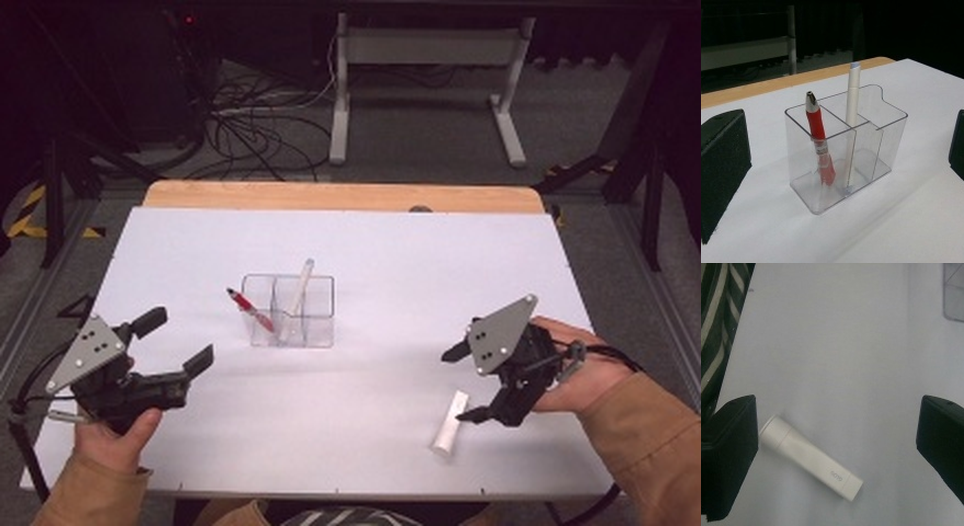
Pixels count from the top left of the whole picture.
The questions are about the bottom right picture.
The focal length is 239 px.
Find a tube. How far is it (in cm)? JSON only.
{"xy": [811, 457], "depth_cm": 18.2}
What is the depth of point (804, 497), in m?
0.194
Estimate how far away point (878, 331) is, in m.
0.244
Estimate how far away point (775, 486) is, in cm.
19.4
